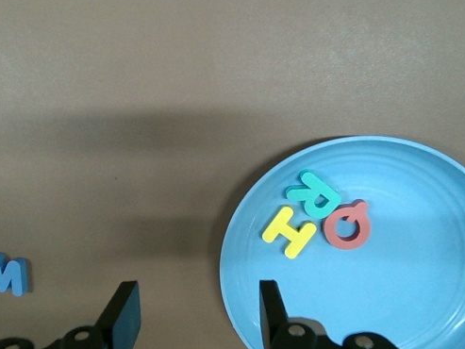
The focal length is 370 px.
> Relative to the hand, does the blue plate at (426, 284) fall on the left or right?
My answer: right.
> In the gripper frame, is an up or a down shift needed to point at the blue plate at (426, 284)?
It's down in the gripper's frame.
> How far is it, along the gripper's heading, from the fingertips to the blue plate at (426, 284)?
About 3.8 inches along the axis.
